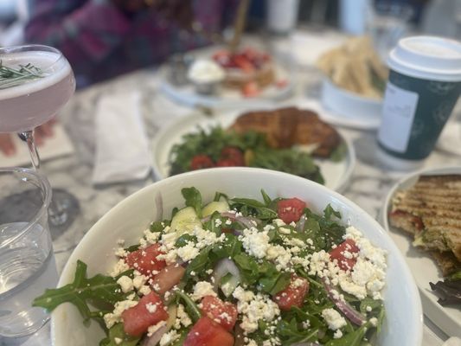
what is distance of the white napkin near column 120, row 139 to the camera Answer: about 73.8 centimeters
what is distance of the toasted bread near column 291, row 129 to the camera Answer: about 72.4 centimeters
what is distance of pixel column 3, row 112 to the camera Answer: about 52.8 centimeters
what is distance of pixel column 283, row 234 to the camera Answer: about 49.2 centimeters
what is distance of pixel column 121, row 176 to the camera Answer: about 67.0 centimeters
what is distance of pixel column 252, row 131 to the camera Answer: about 71.2 centimeters
